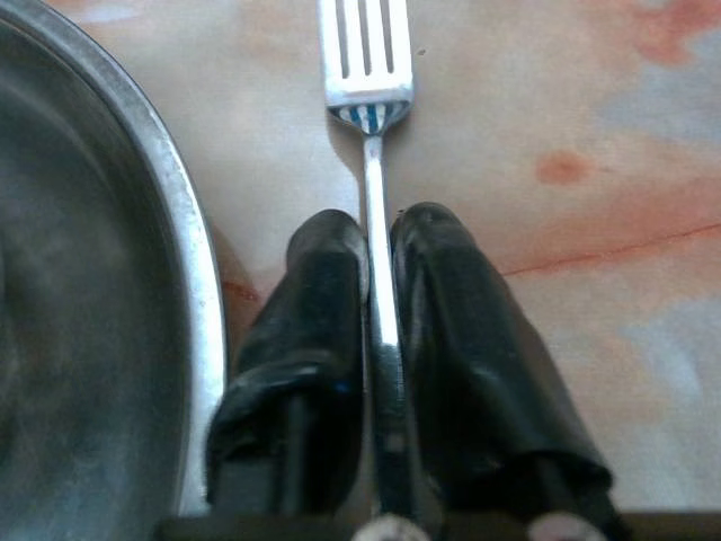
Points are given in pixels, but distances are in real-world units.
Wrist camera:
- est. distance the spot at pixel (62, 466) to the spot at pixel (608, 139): 14.6 cm
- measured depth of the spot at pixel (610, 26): 13.0 cm
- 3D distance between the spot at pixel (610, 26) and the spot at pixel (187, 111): 12.2 cm
